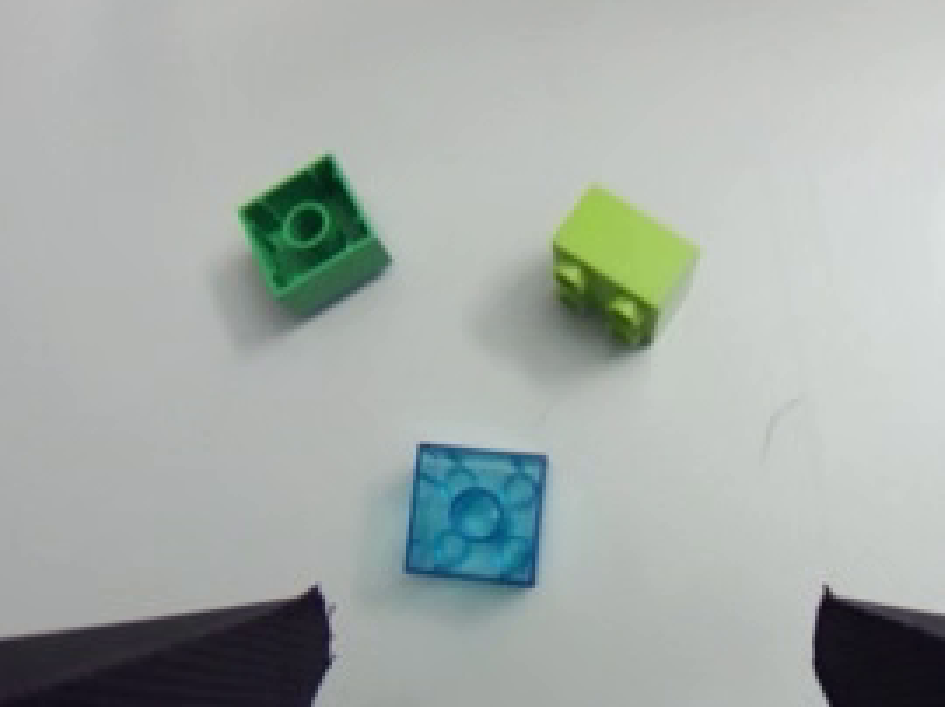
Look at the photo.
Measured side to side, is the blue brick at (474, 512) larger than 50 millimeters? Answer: no
